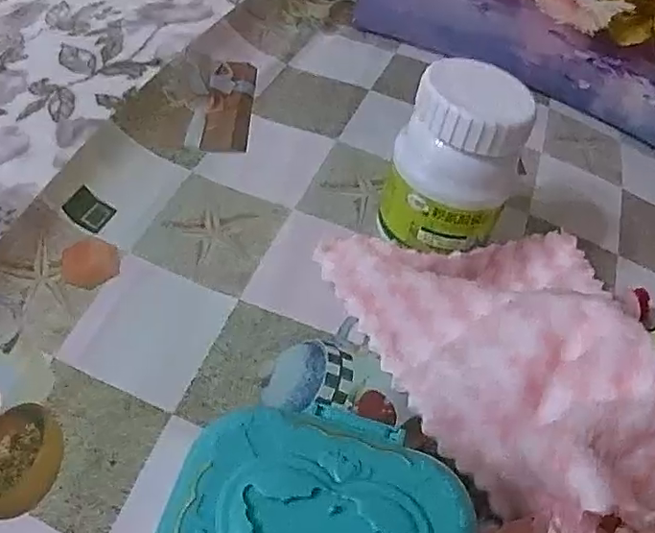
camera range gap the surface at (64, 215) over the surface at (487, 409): 2.8 inches
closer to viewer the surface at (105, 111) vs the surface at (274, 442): the surface at (274, 442)
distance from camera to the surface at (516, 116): 9.1 inches
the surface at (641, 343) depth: 7.7 inches
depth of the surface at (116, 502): 8.2 inches
